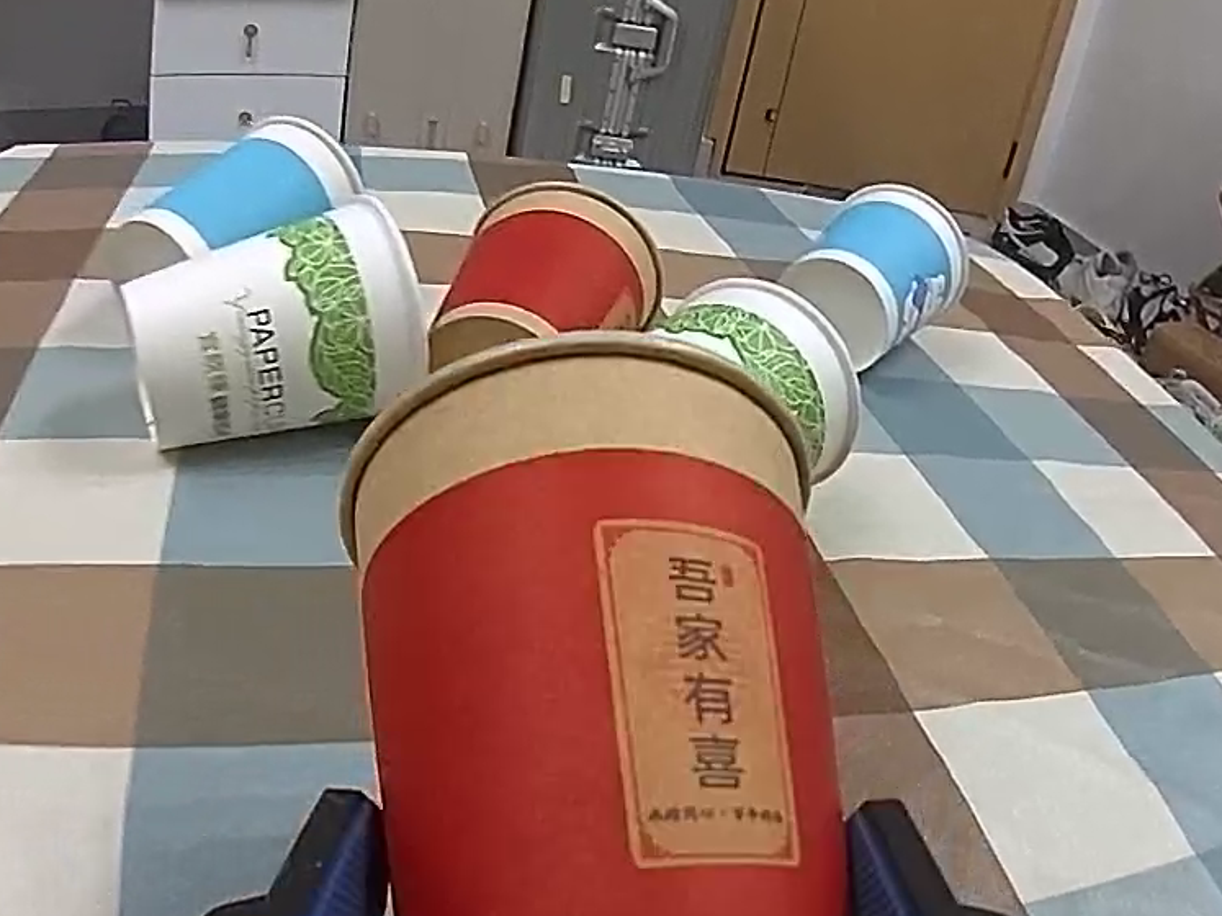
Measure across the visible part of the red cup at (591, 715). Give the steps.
True size ≈ 5.5 cm
Endpoints: (375, 740), (827, 689)
Size in the image = √((827 - 375)² + (740 - 689)²) = 455 px
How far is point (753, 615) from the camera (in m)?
0.12
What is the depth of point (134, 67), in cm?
189.8
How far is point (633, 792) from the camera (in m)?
0.10
